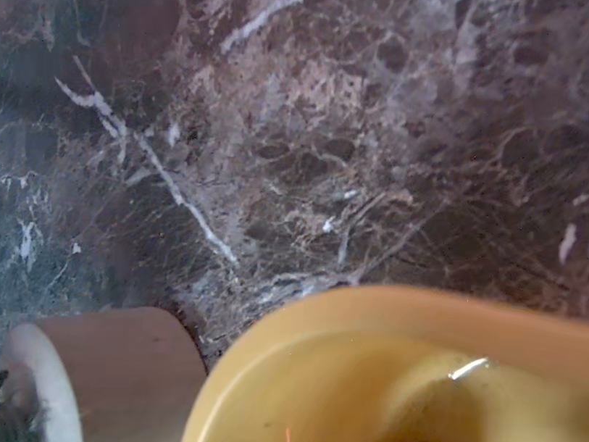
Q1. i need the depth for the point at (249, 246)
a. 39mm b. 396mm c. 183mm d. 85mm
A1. c

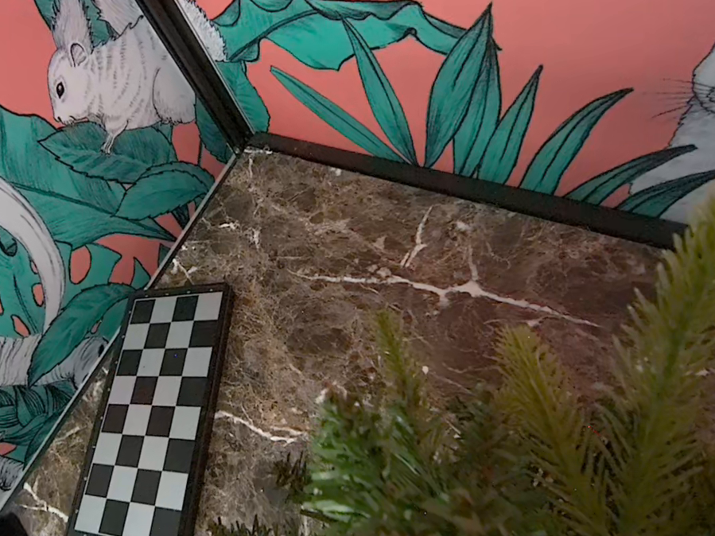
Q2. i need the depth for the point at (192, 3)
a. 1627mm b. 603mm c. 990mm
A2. b

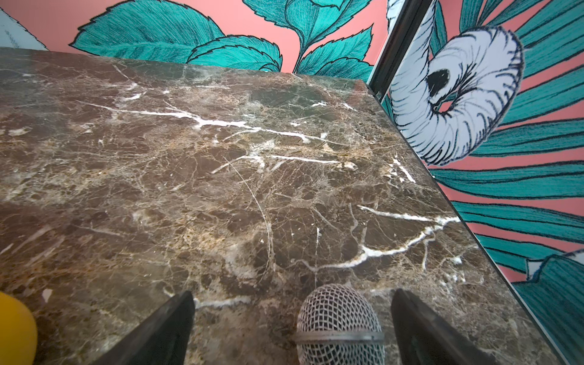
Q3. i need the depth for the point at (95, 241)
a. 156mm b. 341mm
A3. a

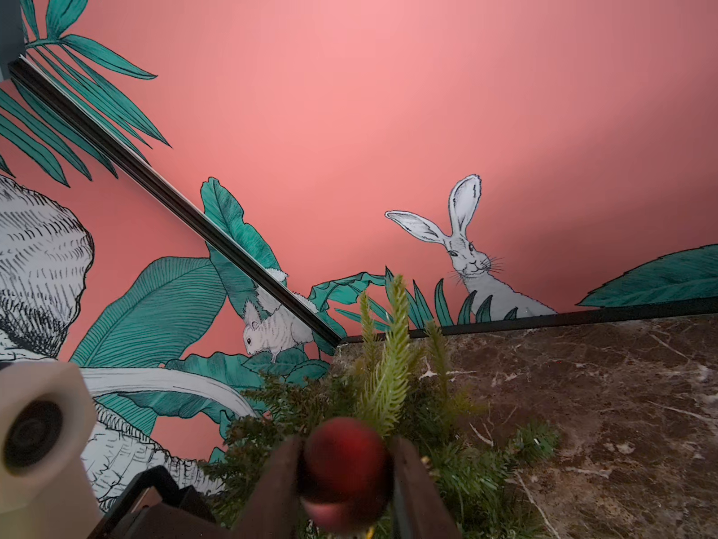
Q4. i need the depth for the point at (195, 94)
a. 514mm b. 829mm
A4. a

